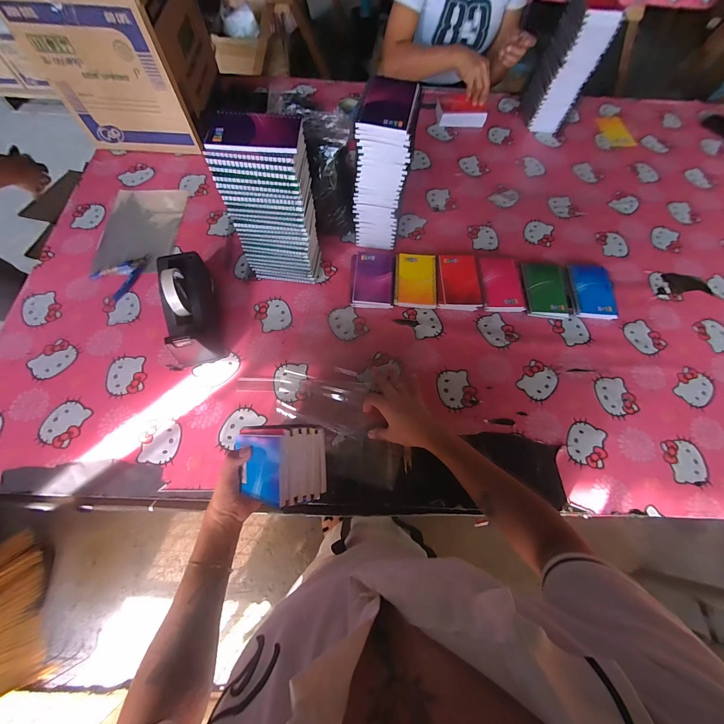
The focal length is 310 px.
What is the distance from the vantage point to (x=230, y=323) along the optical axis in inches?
25.34

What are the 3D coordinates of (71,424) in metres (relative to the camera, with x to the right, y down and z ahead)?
(-0.528, 0.113, 0.570)

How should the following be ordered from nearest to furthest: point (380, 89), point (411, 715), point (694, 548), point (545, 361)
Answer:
point (411, 715), point (380, 89), point (545, 361), point (694, 548)

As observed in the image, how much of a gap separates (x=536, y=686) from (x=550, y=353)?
59.8cm

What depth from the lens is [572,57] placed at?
785 mm

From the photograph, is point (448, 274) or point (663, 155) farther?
point (663, 155)

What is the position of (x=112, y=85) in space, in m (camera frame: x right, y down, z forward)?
(-0.577, -0.639, 0.724)

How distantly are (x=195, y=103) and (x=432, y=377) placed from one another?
35.93 inches

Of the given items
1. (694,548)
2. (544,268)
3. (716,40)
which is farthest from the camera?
(716,40)

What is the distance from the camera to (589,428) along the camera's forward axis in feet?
1.980

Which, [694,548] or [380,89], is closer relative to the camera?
[380,89]

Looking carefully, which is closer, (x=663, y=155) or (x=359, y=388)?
(x=359, y=388)

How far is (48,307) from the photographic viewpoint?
2.178 feet

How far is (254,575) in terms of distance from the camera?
125.3 cm

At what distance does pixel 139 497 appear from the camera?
53.1 centimetres

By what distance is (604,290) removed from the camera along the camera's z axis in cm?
71.3

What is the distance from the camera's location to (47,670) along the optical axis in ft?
3.566

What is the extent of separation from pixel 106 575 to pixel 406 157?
174.3cm

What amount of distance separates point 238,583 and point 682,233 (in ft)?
6.048

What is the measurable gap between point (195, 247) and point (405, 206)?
52.9cm

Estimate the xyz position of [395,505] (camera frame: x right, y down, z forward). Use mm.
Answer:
(57, 247, 539)

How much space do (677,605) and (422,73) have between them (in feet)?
6.908

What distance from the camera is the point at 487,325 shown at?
2.214 feet
